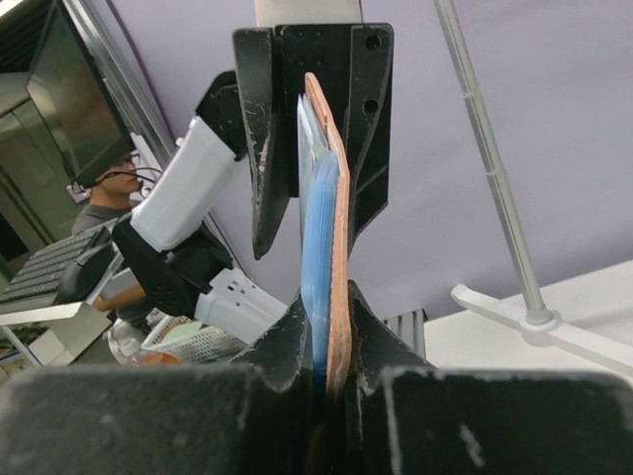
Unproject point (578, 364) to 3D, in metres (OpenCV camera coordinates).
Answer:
(0.335, 0.163, 0.528)

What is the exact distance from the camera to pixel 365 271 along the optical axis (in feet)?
2.63

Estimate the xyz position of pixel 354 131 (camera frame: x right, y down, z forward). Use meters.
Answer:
(0.020, -0.054, 0.218)

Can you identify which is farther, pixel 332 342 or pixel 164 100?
pixel 164 100

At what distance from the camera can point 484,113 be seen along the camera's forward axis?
502 mm

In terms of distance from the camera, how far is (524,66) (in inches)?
23.89

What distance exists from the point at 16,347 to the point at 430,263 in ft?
14.96

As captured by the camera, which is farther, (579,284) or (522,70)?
(579,284)

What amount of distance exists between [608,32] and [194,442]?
2.426 ft

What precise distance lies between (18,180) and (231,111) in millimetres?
5316

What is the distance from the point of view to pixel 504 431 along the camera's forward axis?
1.19 inches

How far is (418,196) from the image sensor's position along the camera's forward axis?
0.72 meters

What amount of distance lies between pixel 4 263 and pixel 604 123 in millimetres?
5644

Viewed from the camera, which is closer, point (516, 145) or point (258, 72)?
point (258, 72)

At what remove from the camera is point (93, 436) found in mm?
32

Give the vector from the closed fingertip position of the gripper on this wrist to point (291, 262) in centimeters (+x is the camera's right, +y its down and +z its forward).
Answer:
(-5.2, 3.1, 67.0)

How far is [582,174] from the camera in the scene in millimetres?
649

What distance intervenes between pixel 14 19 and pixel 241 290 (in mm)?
4285

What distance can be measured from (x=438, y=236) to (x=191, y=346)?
60.0 cm

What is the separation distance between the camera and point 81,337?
14.067 ft

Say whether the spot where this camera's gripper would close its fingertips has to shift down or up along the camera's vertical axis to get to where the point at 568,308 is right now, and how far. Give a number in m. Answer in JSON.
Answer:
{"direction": "down", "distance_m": 0.089}

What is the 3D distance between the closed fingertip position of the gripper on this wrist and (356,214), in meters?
0.10

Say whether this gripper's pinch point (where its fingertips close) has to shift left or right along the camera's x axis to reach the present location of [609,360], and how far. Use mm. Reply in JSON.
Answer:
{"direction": "right", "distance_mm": 348}

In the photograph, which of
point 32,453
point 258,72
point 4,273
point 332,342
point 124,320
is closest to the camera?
point 32,453

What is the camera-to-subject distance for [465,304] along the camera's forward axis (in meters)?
0.73

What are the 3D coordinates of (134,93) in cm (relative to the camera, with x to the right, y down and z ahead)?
(-29.9, -23.7, 71.4)

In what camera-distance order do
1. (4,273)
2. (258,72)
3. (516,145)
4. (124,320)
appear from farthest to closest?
(4,273) > (124,320) > (516,145) > (258,72)
